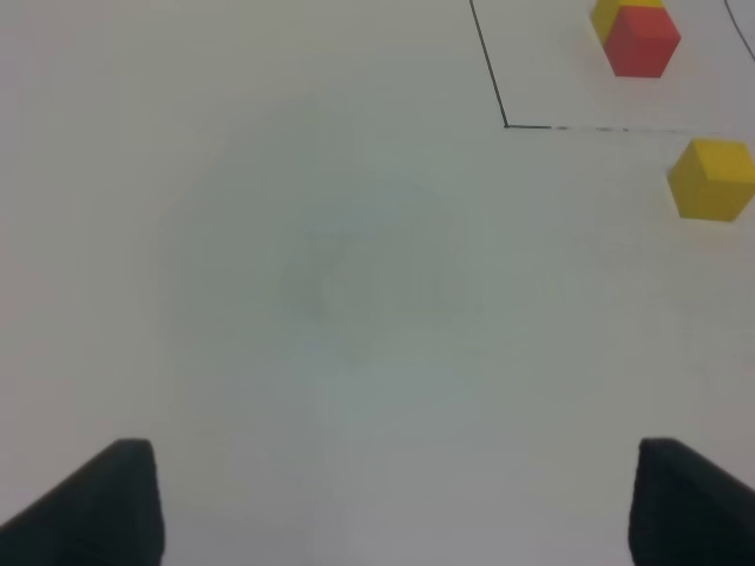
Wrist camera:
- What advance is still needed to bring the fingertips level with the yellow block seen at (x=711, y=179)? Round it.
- Approx. 36 centimetres
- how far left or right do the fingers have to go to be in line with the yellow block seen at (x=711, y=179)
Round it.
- 22 centimetres right
